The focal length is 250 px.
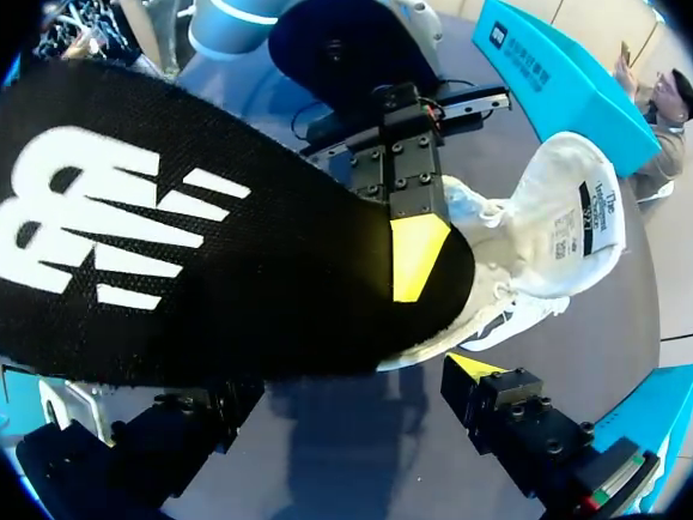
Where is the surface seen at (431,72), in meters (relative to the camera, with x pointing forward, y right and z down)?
(0.097, 0.042, -0.096)

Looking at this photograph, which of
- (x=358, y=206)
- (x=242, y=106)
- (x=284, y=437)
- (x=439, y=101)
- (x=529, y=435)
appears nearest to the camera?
(x=529, y=435)

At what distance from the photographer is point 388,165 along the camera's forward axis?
12.0 cm

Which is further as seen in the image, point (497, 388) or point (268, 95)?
point (268, 95)

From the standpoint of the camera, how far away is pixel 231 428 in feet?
0.228

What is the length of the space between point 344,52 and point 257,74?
333 millimetres

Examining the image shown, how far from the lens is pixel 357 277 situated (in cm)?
8.3

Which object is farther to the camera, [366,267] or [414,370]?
[414,370]

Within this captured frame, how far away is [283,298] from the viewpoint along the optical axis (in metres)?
0.062

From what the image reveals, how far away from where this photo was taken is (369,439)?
0.178m

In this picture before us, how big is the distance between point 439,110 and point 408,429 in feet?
0.774

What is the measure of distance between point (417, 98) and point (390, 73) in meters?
0.020

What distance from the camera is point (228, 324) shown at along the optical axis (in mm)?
50

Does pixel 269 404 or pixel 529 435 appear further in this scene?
pixel 269 404

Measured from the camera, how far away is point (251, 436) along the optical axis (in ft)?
0.583

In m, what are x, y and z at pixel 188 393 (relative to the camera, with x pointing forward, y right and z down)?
(0.061, -0.051, 0.042)

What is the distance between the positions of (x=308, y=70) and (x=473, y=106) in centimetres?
8.4

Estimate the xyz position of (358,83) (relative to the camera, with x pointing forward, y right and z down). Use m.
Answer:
(0.109, 0.006, -0.093)

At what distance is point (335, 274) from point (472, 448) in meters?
0.233

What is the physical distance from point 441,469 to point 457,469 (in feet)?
0.062

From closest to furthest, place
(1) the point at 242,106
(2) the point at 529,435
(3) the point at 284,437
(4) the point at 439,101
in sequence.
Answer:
(2) the point at 529,435 < (4) the point at 439,101 < (3) the point at 284,437 < (1) the point at 242,106

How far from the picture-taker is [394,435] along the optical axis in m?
0.178

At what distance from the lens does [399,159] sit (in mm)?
112
